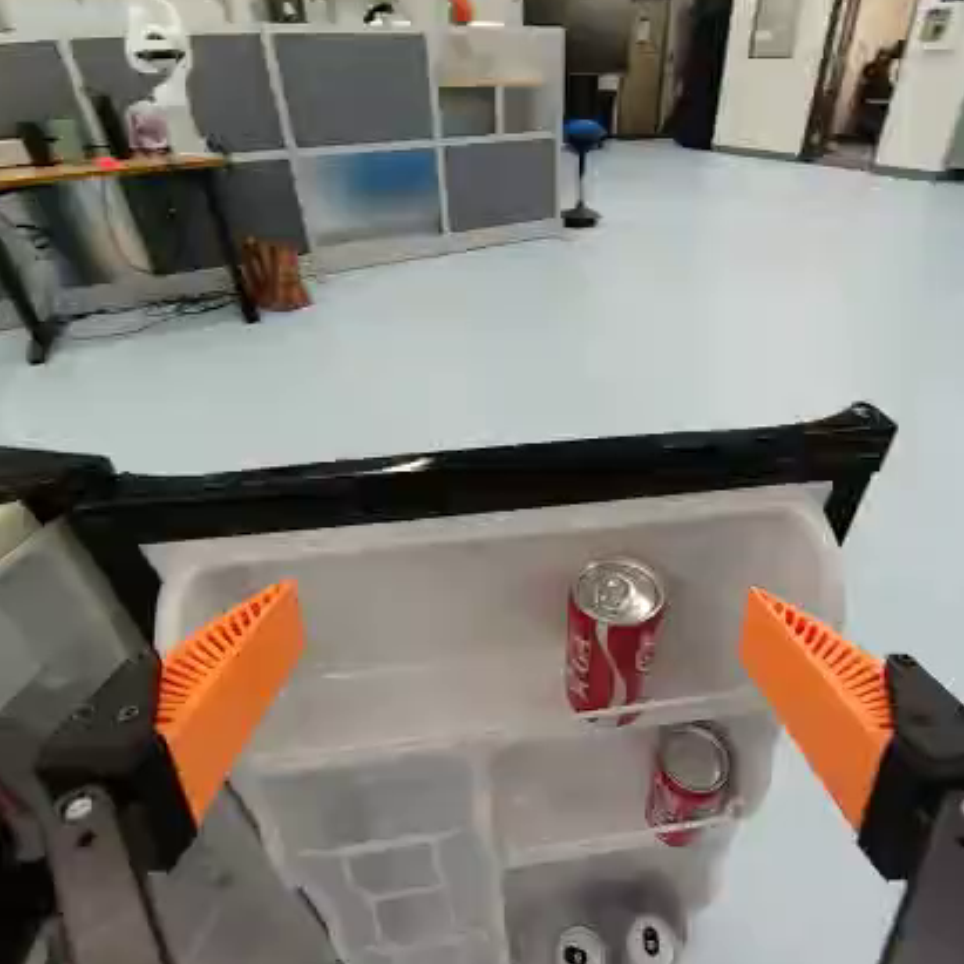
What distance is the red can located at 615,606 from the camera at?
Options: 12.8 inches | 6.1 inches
12.8 inches
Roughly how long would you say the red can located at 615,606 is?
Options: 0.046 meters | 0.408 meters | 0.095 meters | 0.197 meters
0.095 meters
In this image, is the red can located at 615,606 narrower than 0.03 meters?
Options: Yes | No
No
